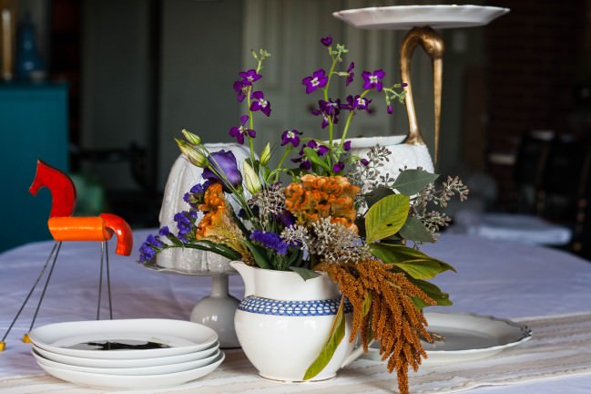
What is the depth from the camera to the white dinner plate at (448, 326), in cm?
193.4
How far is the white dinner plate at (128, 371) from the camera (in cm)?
166.5
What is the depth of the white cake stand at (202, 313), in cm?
188.2
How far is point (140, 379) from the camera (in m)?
1.662
